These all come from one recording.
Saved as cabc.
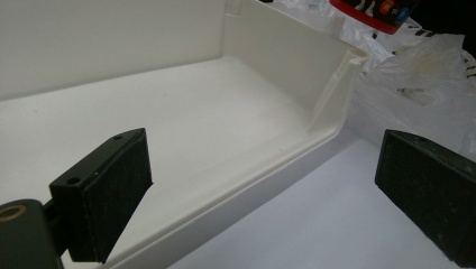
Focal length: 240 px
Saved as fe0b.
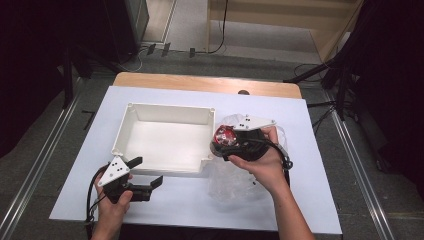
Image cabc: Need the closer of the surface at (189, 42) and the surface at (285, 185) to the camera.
That's the surface at (285, 185).

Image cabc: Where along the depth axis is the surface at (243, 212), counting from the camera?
Its depth is about 171 millimetres.

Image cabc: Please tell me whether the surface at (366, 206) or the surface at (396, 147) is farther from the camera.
It's the surface at (366, 206).

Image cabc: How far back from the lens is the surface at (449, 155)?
The depth is 74 millimetres.

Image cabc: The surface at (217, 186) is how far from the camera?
182 millimetres from the camera.

